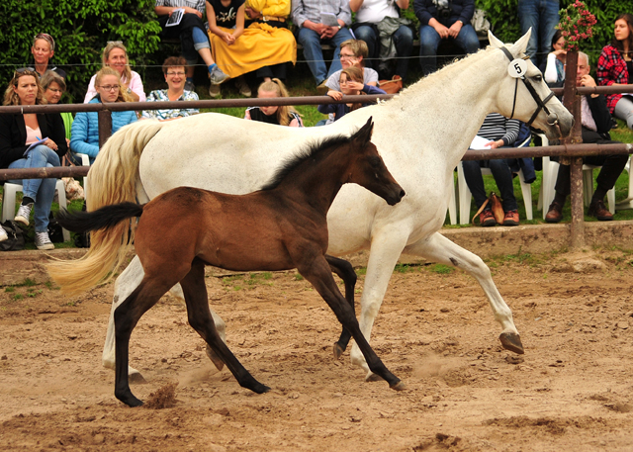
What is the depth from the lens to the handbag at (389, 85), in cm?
1609.4
